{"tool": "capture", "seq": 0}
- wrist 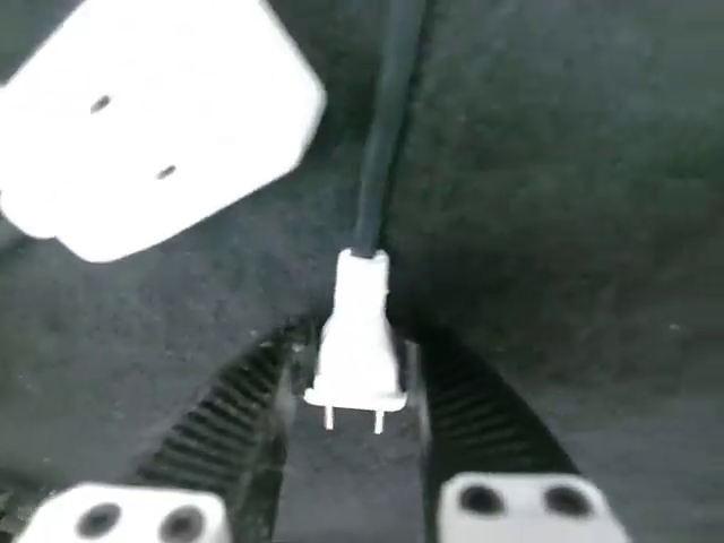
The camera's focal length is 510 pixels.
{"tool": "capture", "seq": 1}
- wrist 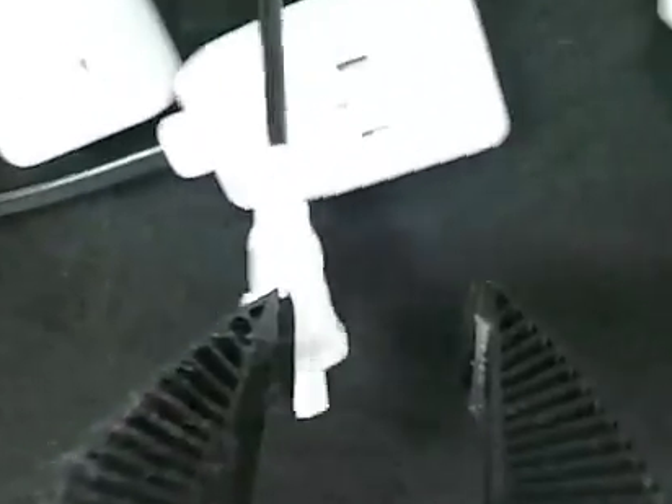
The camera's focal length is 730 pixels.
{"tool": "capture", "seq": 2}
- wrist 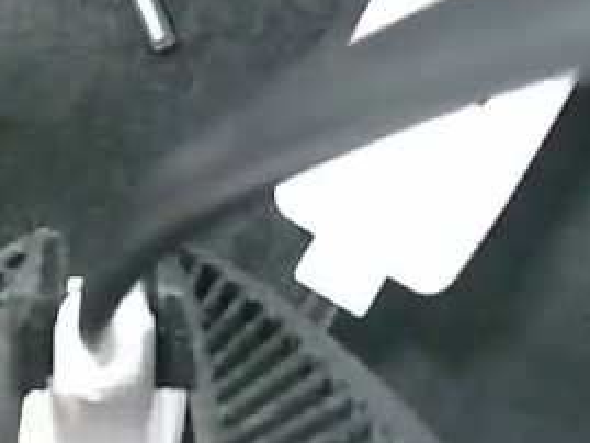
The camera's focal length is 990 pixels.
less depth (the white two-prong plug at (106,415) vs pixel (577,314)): white two-prong plug at (106,415)
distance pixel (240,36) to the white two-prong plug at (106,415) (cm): 7.4
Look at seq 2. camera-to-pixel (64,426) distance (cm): 12.3
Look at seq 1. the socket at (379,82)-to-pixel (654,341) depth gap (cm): 3.9
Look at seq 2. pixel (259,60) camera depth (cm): 16.6
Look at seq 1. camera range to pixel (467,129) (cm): 12.2
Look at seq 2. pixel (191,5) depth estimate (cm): 17.1
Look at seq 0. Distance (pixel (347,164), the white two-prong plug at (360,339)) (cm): 3.7
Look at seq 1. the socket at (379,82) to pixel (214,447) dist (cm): 6.2
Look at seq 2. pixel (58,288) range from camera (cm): 12.2
